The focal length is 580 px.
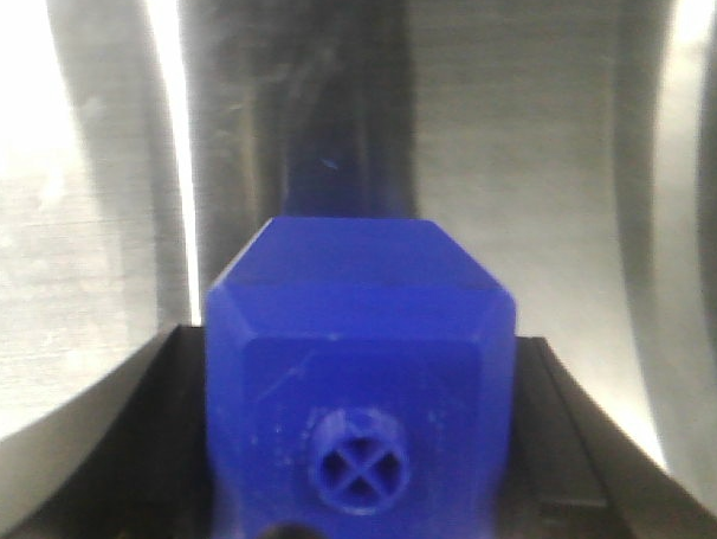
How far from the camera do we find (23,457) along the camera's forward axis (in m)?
0.07

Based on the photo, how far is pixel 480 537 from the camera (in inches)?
3.31

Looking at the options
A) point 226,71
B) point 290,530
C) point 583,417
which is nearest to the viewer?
point 290,530

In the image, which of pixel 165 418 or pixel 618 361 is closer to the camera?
pixel 165 418

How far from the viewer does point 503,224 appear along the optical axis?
0.560ft

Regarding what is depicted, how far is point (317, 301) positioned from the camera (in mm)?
81

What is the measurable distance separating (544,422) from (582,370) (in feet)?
0.35

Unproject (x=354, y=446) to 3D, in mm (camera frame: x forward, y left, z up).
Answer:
(77, 1, -23)

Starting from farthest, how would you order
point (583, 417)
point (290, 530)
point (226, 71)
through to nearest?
1. point (226, 71)
2. point (583, 417)
3. point (290, 530)

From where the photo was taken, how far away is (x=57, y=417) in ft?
0.25

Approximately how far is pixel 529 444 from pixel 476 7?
0.12 m

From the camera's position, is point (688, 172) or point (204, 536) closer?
point (204, 536)

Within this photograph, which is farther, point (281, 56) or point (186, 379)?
point (281, 56)

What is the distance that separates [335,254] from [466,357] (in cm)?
3.7

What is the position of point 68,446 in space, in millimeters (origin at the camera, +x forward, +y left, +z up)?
(70, 35, -21)

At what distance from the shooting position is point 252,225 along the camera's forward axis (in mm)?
164

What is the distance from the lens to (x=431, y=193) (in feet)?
0.55

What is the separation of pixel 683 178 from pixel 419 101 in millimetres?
81

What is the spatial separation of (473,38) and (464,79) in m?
0.01

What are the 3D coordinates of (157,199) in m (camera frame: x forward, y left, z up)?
(0.161, 0.056, 0.019)

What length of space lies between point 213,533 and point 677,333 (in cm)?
15.3

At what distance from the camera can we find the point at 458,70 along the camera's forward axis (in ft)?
0.53

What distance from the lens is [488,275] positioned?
0.09 metres
